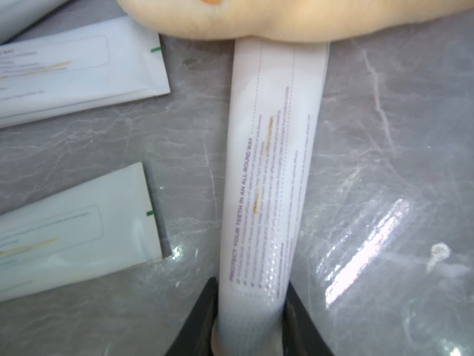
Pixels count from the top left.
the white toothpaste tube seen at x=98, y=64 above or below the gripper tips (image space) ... above
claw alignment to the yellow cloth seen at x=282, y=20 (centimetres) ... right: 1.3 / up: 10.3
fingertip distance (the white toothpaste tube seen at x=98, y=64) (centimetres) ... 12.9
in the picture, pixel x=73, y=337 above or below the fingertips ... below
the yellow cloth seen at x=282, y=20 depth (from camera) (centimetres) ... 7.8
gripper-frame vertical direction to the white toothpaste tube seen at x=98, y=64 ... up
